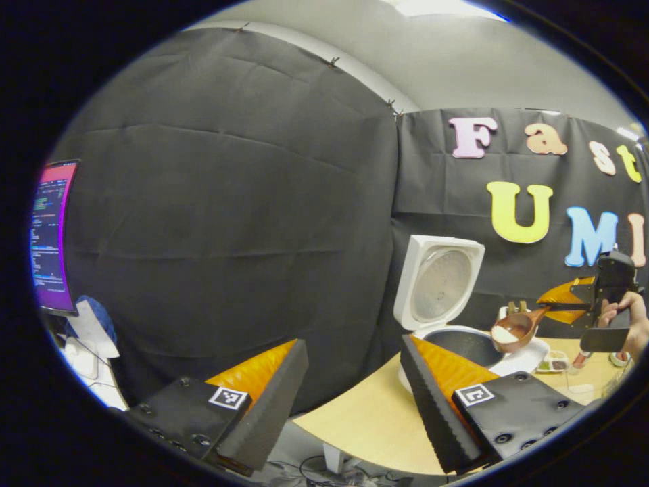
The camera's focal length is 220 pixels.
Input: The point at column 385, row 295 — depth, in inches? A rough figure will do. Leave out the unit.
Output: 46
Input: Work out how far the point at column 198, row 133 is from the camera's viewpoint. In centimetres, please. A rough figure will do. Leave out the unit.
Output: 51
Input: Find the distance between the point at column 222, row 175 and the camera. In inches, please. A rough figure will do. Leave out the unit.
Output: 24
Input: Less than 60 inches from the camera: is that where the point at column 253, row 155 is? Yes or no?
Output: Yes.
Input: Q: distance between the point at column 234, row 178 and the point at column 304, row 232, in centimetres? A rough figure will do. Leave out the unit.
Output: 35
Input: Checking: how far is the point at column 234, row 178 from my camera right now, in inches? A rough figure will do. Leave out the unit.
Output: 25
